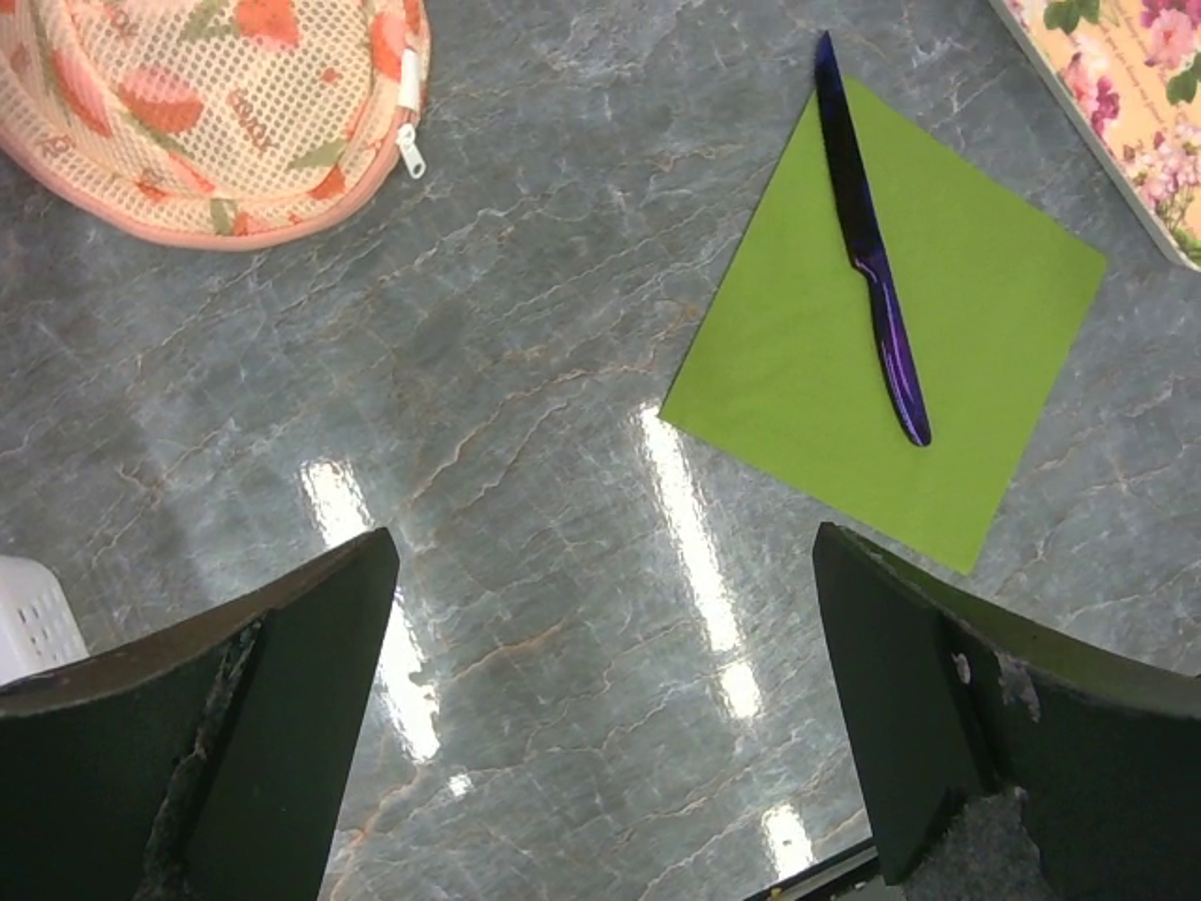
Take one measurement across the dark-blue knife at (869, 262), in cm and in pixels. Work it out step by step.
True size ≈ 20.4 cm
Edges: (816, 56), (916, 443)
Size in pixels = √((916 − 816)² + (443 − 56)²) = 400 px
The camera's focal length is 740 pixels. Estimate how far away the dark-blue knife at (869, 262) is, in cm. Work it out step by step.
Distance from the camera = focal length × true size ÷ size in pixels = 740 × 20.4 ÷ 400 = 37.7 cm
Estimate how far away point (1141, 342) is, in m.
0.429
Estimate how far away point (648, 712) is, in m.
0.374
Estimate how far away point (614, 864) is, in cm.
37.6
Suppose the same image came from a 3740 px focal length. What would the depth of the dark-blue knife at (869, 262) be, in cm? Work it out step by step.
Distance from the camera = focal length × true size ÷ size in pixels = 3740 × 20.4 ÷ 400 = 190.7 cm
